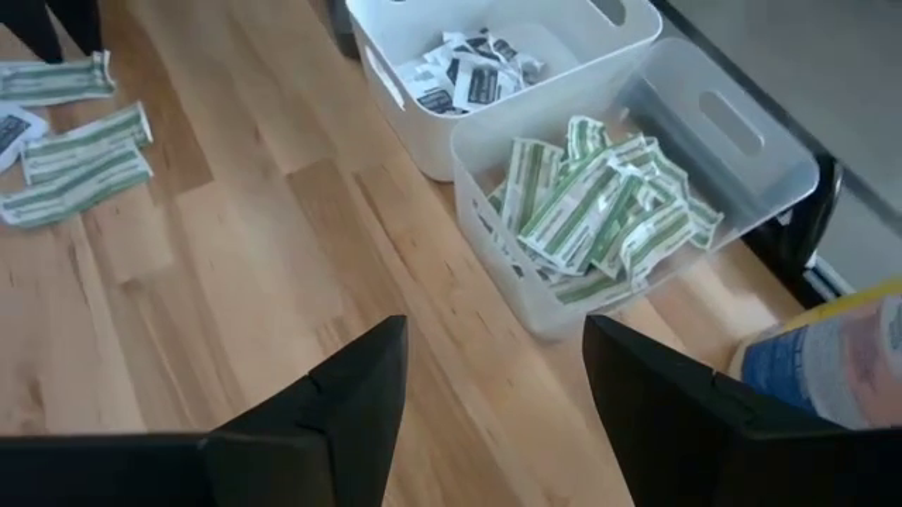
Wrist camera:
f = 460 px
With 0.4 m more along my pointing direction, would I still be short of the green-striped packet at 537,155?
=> No
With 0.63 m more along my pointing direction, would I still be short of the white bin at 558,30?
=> No
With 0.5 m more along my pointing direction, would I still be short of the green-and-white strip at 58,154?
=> No
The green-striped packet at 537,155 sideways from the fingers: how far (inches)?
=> Right by 1.6 in
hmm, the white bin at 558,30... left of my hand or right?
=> Right
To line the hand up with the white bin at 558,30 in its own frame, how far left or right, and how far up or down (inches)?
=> Right by 3.0 in, up by 3.9 in
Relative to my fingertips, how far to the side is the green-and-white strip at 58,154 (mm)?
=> Left by 300 mm
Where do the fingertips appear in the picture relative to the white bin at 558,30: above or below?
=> Below
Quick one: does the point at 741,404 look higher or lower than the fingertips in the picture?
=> Lower
